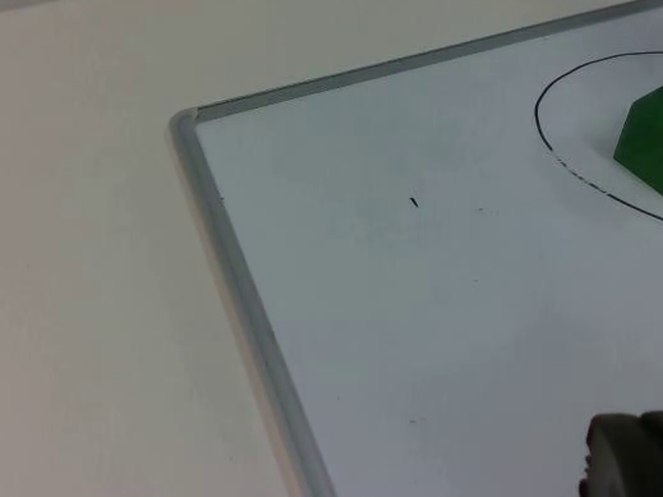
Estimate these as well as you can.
Input: More than 70 cm between the camera and the point at [139, 466]? Yes or no?
Output: no
Input: What's the z-distance of the point at [364, 472] from the camera?
Output: approx. 40.2 cm
Input: Pick the farther one: the point at [201, 219] or the point at [49, 451].
Output: the point at [201, 219]
Input: Where along the depth axis is the point at [593, 263], counting from the camera?
Output: approx. 49.1 cm
Input: Of the two, the point at [58, 309] and the point at [18, 3], which one is farther back?
Output: the point at [18, 3]
Input: I'm wondering how far the point at [593, 263] is from the point at [201, 219].
Output: approx. 25.4 cm
